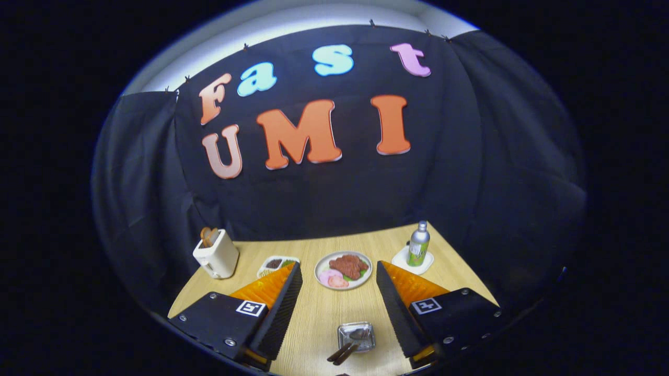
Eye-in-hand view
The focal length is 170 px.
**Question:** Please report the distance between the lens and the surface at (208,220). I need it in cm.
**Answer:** about 95.4cm

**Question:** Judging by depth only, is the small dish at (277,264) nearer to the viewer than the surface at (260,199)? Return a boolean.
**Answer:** true

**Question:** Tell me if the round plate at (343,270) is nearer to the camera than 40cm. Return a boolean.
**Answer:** false

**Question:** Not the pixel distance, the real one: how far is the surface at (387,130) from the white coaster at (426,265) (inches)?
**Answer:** about 25.3in

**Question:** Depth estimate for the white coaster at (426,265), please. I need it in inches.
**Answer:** about 20.2in

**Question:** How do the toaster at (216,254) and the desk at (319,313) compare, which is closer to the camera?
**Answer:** the desk

